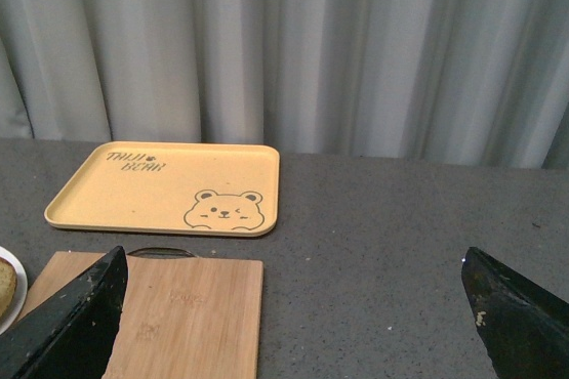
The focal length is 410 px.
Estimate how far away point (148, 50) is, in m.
0.625
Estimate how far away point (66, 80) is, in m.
0.667
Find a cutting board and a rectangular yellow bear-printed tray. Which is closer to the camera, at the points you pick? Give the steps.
Cutting board: at (187, 340), depth ≈ 36.4 cm
Rectangular yellow bear-printed tray: at (132, 186), depth ≈ 61.7 cm
Compare the depths: 36.4 < 61.7
Answer: cutting board
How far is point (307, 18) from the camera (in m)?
0.617
